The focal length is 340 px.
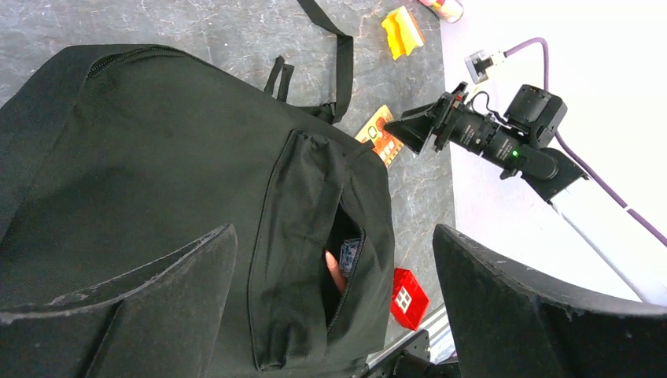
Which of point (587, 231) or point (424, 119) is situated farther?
point (424, 119)

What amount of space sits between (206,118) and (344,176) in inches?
5.34

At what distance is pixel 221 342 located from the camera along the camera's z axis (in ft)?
0.909

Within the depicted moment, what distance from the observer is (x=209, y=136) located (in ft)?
0.905

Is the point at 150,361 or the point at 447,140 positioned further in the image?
the point at 447,140

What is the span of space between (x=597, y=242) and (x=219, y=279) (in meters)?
0.464

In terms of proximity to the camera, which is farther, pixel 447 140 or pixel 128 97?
pixel 447 140

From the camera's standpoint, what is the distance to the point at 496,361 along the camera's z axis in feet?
0.295

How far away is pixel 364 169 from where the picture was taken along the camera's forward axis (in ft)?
1.190

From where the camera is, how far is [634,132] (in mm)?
574

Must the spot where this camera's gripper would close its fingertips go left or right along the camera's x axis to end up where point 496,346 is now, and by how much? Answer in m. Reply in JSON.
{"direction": "right", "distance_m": 0.044}

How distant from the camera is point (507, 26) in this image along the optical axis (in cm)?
68.1

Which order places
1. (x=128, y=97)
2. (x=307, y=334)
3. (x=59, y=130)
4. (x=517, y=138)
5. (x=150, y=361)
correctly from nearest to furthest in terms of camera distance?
(x=150, y=361) → (x=59, y=130) → (x=128, y=97) → (x=307, y=334) → (x=517, y=138)

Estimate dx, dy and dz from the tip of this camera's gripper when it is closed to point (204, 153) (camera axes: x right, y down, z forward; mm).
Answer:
(-109, -49, 128)

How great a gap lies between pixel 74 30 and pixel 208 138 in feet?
0.523

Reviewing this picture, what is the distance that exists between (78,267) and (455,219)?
742 mm

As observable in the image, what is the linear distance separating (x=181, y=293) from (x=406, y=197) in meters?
0.574

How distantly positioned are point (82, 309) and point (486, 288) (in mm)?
95

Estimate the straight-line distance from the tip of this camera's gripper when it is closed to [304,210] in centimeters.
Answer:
18.7

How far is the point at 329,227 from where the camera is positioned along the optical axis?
1.099ft

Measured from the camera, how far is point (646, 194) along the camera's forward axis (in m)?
0.575

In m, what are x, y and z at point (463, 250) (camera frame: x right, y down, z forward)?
(0.042, 0.020, 0.113)

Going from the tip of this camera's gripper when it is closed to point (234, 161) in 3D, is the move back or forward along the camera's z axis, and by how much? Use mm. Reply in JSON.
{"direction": "forward", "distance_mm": 143}

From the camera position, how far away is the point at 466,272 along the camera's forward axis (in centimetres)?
11.1

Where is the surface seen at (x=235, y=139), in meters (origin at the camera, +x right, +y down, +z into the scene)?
(-0.088, -0.043, 0.287)

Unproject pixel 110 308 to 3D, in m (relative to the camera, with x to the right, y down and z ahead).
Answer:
(-0.045, 0.023, 0.066)

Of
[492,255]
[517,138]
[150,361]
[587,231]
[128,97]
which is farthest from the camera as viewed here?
[517,138]
